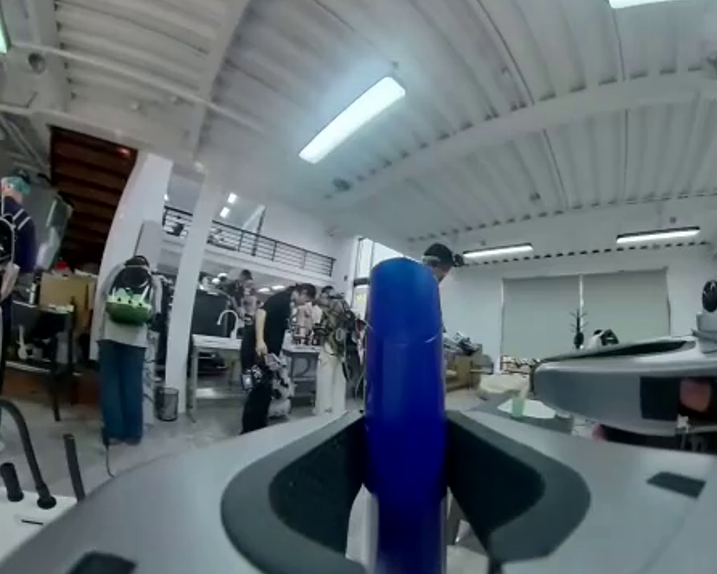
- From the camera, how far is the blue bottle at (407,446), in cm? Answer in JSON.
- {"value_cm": 8.8}
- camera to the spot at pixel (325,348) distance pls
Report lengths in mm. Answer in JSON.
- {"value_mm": 2840}
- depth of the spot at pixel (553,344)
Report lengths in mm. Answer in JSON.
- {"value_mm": 3659}
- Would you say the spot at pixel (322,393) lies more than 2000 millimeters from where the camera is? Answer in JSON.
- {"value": true}
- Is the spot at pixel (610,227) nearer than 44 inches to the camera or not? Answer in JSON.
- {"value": false}
